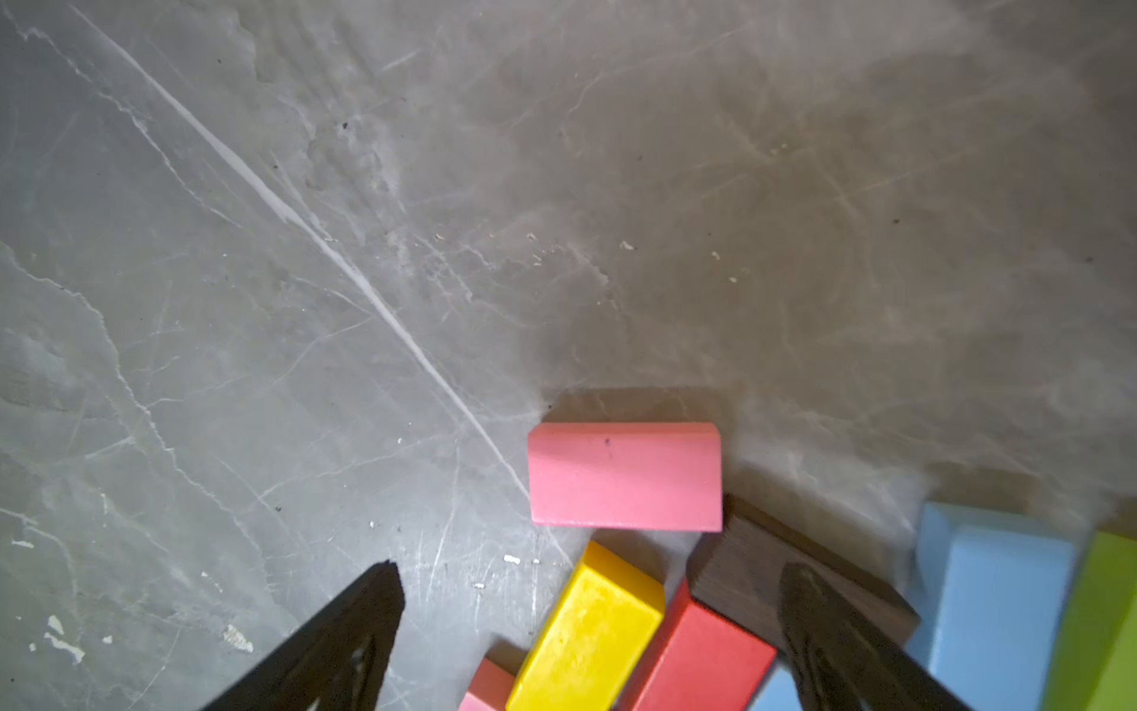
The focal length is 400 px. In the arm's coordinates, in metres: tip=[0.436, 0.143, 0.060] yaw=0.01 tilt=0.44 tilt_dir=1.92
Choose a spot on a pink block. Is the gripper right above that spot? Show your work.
Pink block: pixel (626, 478)
Spot straight below the gripper: (600, 518)
Error right in the picture ≈ 0.008 m
Error up in the picture ≈ 0.013 m
Picture right, in the arm's axes = (cos(yaw), sin(yaw)) = (cos(0.01), sin(0.01)) = (1.000, 0.010)
Picture up, in the arm's axes = (-sin(yaw), cos(yaw)) = (-0.010, 1.000)
Move = error right × picture right + error up × picture up = 0.008 × (1.000, 0.010) + 0.013 × (-0.010, 1.000) = (0.008, 0.013) m
Goal = tip + move = (0.436, 0.143) + (0.008, 0.013) = (0.444, 0.156) m
Length of the move = √(0.008² + 0.013²) = 0.015 m
Lined up (within 0.02 m)? 0.015 < 0.02, so yes
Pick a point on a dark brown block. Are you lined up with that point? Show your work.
Dark brown block: pixel (738, 573)
Spot straight below the gripper: (600, 518)
Error right in the picture ≈ 0.043 m
Error up in the picture ≈ -0.013 m
Picture right, in the arm's axes = (cos(yaw), sin(yaw)) = (cos(0.01), sin(0.01)) = (1.000, 0.010)
Picture up, in the arm's axes = (-sin(yaw), cos(yaw)) = (-0.010, 1.000)
Move = error right × picture right + error up × picture up = 0.043 × (1.000, 0.010) + (-0.013) × (-0.010, 1.000) = (0.043, -0.013) m
Goal = tip + move = (0.436, 0.143) + (0.043, -0.013) = (0.479, 0.130) m
Length of the move = √(0.043² + (-0.013)²) = 0.045 m
Lined up (within 0.02 m)? 0.045 ≥ 0.02, so no
